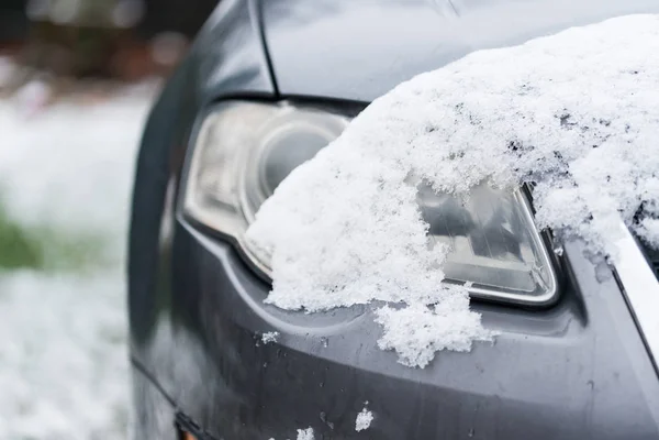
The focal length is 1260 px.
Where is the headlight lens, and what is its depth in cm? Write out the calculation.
Pixel: (294, 138)
Endpoints: (196, 144), (551, 266)
Size in the image = √((551 - 196)² + (266 - 144)²) = 375 px
Physical size ≈ 46.0 cm
Distance from the camera = focal length × physical size / size in the image = 1260 × 46.0 / 375 = 154.6 cm
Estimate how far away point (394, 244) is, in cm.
141.4
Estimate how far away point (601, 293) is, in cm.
129.1
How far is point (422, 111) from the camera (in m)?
1.43
